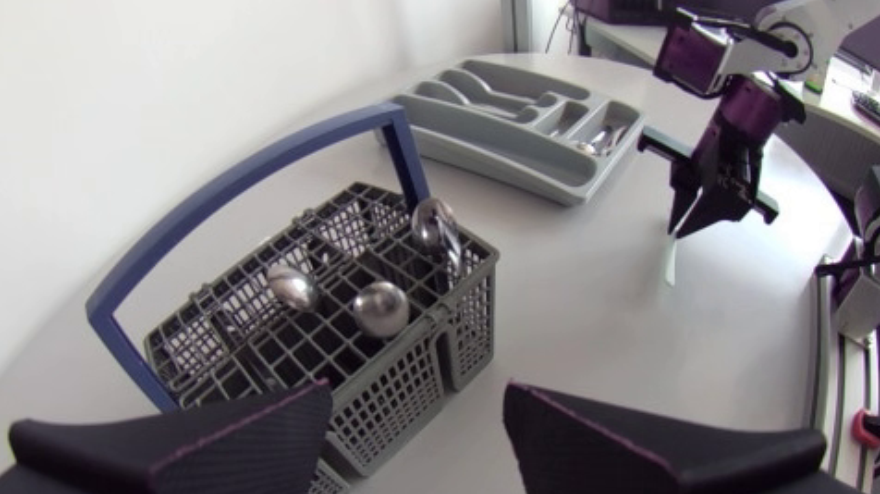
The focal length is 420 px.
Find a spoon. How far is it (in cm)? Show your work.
Pixel: (381, 300)
Opposite edges: (380, 282), (380, 337)
Span in pixels = 337 - 282 = 55 px
True span ≈ 2.8 cm
Distance from the camera = focal length × true span / span in pixels = 420 × 2.8 / 55 = 21.4 cm
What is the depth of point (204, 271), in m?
0.48
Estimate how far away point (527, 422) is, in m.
0.09
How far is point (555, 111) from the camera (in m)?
0.55
